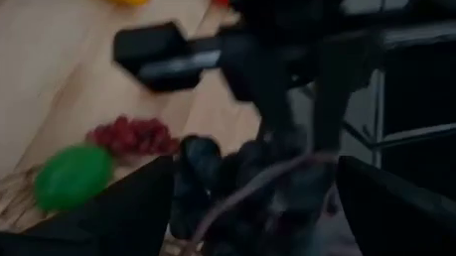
Left or right of the claw is the round green toy lime at [74, 177]?
1: right
2: left

2

